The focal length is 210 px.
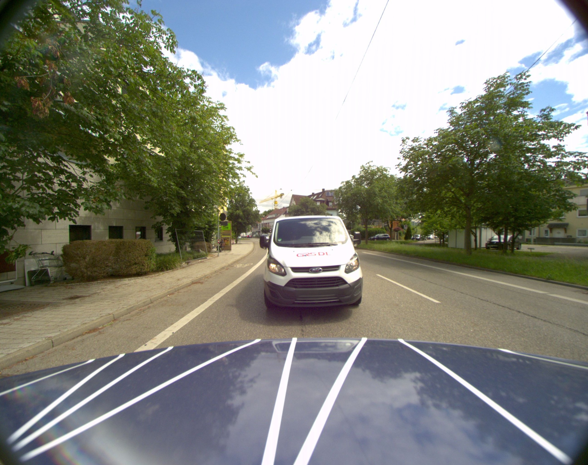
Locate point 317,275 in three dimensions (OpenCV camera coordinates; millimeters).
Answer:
(366, 666, 3411)

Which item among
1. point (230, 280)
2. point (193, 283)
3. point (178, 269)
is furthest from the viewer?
point (178, 269)

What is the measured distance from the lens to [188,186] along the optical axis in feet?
37.4

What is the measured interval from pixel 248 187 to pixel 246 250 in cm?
1701

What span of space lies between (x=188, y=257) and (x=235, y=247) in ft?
45.9

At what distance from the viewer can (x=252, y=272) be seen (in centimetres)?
931

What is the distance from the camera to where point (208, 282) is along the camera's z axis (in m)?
7.87

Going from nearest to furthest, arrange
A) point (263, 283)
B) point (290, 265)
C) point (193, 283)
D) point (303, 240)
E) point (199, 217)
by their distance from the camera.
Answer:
1. point (290, 265)
2. point (263, 283)
3. point (303, 240)
4. point (193, 283)
5. point (199, 217)

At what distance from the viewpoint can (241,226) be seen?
3554cm

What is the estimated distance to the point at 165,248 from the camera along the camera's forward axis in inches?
531

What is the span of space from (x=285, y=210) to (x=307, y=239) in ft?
237

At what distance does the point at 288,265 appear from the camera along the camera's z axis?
3.63m

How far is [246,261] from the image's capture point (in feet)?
44.9

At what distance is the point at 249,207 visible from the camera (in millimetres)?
33324

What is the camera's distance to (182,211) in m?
11.1

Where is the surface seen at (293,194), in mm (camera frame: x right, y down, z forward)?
(-377, -11907, 60794)

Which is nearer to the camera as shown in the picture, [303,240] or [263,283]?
[263,283]

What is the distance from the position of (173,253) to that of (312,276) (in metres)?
13.5

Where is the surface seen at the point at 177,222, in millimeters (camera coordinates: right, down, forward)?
(-6355, -655, 11150)

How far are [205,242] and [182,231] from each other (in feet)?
19.3

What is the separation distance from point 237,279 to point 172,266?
12.5ft
